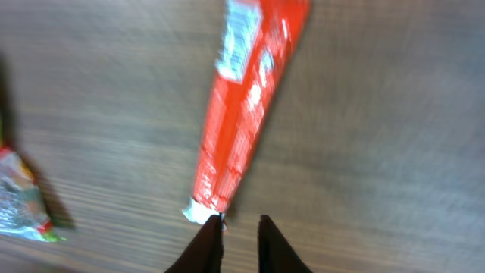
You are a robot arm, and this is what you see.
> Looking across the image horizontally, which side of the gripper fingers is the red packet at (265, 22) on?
right
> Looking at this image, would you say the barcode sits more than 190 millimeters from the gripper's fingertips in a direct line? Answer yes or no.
no
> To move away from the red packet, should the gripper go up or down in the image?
down
